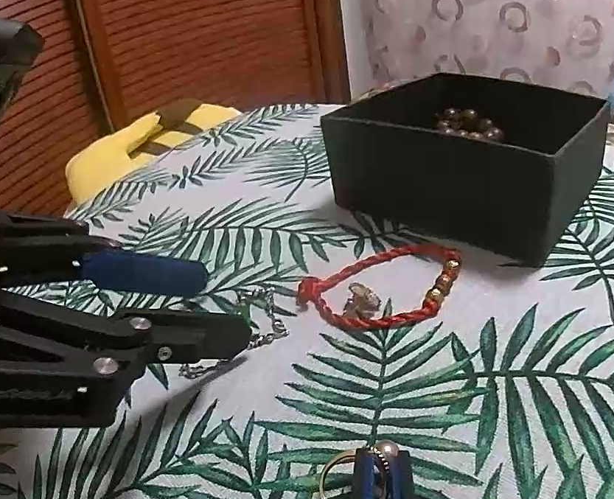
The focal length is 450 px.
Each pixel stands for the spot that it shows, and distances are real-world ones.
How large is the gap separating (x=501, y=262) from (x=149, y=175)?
1.084 feet

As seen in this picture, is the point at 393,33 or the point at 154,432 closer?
the point at 154,432

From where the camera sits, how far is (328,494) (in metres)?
0.122

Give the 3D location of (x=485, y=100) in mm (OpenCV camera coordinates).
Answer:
(118, -110, 291)

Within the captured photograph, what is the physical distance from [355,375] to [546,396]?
0.070 metres

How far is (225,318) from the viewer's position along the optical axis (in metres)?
0.166

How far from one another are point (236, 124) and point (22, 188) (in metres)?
0.582

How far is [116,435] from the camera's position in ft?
0.523

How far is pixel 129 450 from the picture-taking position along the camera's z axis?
0.152 meters

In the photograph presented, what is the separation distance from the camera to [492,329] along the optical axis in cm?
16.6

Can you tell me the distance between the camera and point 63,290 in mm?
269

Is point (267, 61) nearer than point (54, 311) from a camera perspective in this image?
No

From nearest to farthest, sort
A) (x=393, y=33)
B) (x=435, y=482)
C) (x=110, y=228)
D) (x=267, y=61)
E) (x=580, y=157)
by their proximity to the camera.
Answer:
1. (x=435, y=482)
2. (x=580, y=157)
3. (x=110, y=228)
4. (x=267, y=61)
5. (x=393, y=33)

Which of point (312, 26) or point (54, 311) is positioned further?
point (312, 26)

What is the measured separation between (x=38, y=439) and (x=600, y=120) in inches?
12.74

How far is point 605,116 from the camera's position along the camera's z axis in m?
0.218

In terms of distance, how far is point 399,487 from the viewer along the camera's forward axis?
0.295 ft

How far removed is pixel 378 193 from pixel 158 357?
0.146 metres

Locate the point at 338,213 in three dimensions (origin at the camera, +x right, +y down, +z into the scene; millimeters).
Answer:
(18, -21, 266)

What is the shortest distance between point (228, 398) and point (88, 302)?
5.30 inches

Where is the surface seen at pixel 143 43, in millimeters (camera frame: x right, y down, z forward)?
(-372, -473, 895)

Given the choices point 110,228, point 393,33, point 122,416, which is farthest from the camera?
point 393,33

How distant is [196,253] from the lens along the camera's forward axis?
263 millimetres
